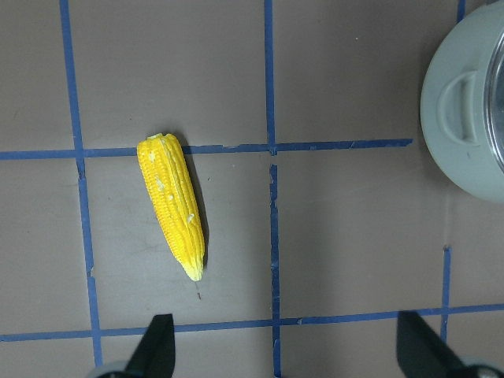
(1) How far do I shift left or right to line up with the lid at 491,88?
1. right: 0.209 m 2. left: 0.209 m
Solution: 1
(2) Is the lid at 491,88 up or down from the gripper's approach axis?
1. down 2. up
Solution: 2
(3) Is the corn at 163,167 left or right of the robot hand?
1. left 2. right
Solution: 1
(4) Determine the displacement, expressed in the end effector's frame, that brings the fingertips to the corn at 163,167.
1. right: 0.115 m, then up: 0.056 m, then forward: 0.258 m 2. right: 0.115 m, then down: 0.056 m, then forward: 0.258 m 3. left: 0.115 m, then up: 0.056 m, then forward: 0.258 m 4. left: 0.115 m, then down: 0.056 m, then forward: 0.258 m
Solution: 3
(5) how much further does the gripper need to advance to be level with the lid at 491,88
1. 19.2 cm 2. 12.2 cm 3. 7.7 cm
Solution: 1
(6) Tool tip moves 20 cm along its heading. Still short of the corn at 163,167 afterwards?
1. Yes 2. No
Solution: 1
